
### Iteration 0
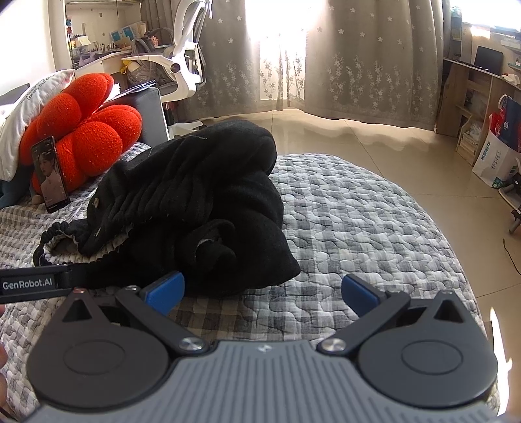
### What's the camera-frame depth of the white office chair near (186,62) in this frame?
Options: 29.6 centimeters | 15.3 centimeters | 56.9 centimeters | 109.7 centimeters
109.7 centimeters

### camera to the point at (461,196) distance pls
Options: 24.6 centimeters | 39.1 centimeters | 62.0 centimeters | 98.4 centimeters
98.4 centimeters


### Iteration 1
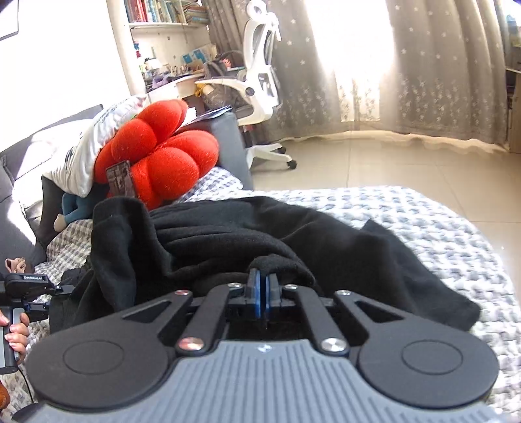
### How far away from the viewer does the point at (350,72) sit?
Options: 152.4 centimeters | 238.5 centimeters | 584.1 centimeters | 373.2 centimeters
152.4 centimeters


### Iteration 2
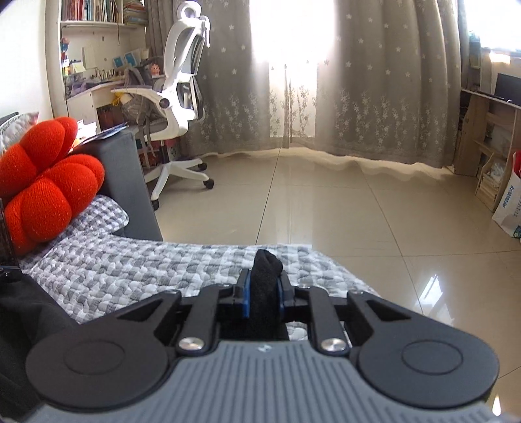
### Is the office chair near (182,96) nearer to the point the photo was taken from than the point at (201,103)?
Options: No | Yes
Yes

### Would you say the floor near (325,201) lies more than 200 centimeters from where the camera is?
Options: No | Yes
No

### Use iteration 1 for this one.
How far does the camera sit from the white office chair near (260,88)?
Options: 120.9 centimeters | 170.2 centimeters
120.9 centimeters


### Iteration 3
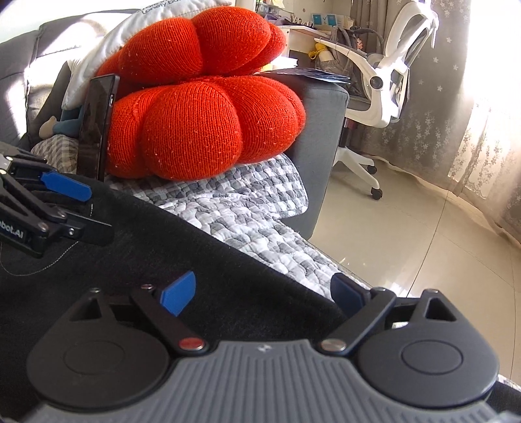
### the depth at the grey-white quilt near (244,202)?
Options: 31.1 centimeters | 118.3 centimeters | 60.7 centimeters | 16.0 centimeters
31.1 centimeters

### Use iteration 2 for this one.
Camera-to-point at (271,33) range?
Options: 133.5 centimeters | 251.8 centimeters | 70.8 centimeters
133.5 centimeters

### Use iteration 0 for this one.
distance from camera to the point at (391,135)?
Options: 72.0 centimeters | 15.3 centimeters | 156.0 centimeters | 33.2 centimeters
156.0 centimeters

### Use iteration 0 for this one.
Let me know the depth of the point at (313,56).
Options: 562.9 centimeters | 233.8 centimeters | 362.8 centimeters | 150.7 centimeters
150.7 centimeters

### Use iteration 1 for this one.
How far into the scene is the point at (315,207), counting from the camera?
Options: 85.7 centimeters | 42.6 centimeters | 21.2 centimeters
42.6 centimeters

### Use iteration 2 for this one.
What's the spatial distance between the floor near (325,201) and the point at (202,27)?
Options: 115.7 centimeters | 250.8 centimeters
115.7 centimeters

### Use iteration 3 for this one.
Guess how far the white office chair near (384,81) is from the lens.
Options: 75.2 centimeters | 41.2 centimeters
75.2 centimeters

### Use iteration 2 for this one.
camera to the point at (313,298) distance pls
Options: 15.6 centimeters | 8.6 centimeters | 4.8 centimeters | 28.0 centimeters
8.6 centimeters

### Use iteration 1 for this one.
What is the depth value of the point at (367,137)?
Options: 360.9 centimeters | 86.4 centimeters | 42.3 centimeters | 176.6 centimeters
176.6 centimeters

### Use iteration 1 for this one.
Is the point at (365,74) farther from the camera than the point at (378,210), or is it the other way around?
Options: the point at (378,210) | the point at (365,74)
the point at (365,74)

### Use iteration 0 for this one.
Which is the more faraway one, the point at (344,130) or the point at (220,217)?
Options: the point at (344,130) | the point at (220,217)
the point at (344,130)

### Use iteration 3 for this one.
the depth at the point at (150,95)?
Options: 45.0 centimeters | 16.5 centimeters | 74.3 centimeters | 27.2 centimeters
27.2 centimeters

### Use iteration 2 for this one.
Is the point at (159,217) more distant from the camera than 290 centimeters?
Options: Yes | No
No

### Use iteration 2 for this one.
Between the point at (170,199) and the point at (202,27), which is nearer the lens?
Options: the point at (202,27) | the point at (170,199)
the point at (202,27)

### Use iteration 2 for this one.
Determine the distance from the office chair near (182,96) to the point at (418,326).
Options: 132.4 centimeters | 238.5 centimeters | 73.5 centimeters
132.4 centimeters

